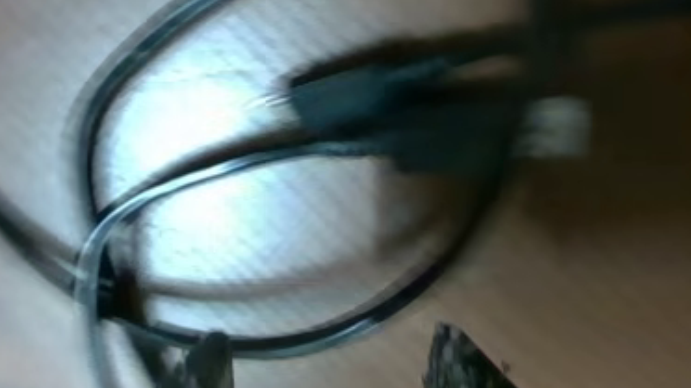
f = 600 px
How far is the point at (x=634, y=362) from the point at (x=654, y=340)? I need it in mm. Approximately 6 mm.
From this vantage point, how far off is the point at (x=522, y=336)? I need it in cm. It's 12.7 cm away.
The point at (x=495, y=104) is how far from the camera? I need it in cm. The point at (x=495, y=104) sits about 11.1 cm away.
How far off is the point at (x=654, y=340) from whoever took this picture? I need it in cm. Roughly 12.2 cm from the viewpoint.
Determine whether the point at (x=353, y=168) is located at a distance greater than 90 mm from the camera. Yes
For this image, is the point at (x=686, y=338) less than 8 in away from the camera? Yes
